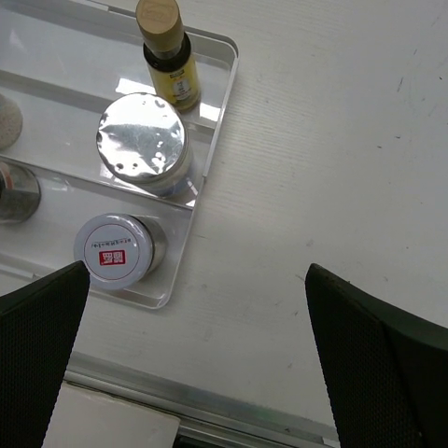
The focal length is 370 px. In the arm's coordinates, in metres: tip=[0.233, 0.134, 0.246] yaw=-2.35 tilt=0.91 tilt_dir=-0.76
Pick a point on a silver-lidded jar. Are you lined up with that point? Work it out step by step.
Silver-lidded jar: pixel (146, 151)
Spot straight below the gripper: (212, 249)
Error right in the picture ~ -0.038 m
Error up in the picture ~ 0.068 m
Picture right, in the arm's axes = (cos(yaw), sin(yaw)) = (cos(-2.35), sin(-2.35)) = (-0.703, -0.711)
Picture up, in the arm's axes = (-sin(yaw), cos(yaw)) = (0.711, -0.703)
Move = error right * picture right + error up * picture up = -0.038 * (-0.703, -0.711) + 0.068 * (0.711, -0.703) = (0.075, -0.021) m
New position = tip + move = (0.233, 0.134) + (0.075, -0.021) = (0.308, 0.113) m
Distance to move = sqrt(0.075**2 + (-0.021)**2) = 0.078 m
Lined up (within 0.02 m)? 0.078 >= 0.02, so no
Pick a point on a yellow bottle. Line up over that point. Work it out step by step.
Yellow bottle: pixel (168, 50)
Spot straight below the gripper: (212, 249)
Error right in the picture ~ -0.027 m
Error up in the picture ~ 0.144 m
Picture right, in the arm's axes = (cos(yaw), sin(yaw)) = (cos(-2.35), sin(-2.35)) = (-0.703, -0.711)
Picture up, in the arm's axes = (-sin(yaw), cos(yaw)) = (0.711, -0.703)
Move = error right * picture right + error up * picture up = -0.027 * (-0.703, -0.711) + 0.144 * (0.711, -0.703) = (0.121, -0.082) m
New position = tip + move = (0.233, 0.134) + (0.121, -0.082) = (0.354, 0.052) m
Distance to move = sqrt(0.121**2 + (-0.082)**2) = 0.146 m
Already lined up (within 0.02 m)? 0.146 >= 0.02, so no
